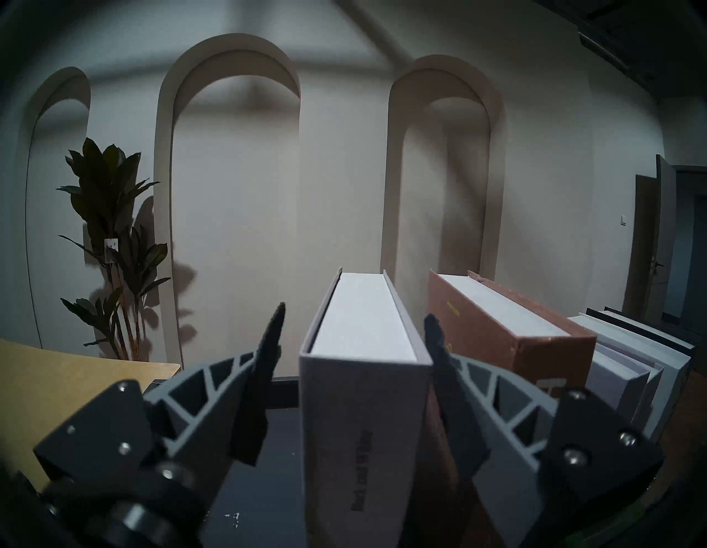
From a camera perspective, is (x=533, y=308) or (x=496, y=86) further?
(x=496, y=86)

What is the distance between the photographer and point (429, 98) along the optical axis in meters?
1.638

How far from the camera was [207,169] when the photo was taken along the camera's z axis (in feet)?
5.042

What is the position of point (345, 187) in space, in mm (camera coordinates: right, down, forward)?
(-22, -493, 1485)

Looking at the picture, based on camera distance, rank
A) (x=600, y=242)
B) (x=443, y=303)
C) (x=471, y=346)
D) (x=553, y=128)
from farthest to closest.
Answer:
(x=600, y=242)
(x=553, y=128)
(x=443, y=303)
(x=471, y=346)

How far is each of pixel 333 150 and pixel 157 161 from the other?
3.242ft

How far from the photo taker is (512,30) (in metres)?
1.430

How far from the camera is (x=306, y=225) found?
1.495 meters

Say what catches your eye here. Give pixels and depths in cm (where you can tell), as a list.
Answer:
- grey book (364, 413)
- brown book (508, 336): 10.9 cm

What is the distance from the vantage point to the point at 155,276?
4.724ft

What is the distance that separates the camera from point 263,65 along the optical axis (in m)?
1.462

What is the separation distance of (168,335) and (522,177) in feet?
8.070

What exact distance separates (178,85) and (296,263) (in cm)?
131.7

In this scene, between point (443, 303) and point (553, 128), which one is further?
point (553, 128)

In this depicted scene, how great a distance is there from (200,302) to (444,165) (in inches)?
72.34

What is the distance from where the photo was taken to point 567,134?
5.298 ft

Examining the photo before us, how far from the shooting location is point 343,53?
134.6 cm

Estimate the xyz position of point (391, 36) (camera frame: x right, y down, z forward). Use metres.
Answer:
(0.241, -1.384, 1.359)
